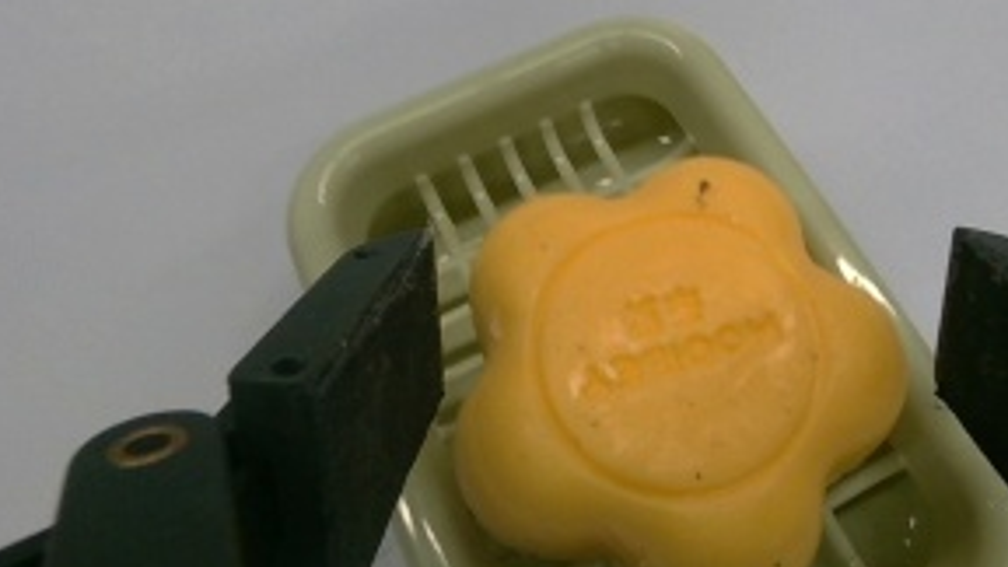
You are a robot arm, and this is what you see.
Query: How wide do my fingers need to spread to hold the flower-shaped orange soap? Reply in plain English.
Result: About 58 mm, judging by the image.
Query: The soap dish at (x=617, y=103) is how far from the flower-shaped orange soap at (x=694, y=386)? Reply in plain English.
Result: roughly 72 mm
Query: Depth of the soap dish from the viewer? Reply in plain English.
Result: I'd estimate 152 mm.
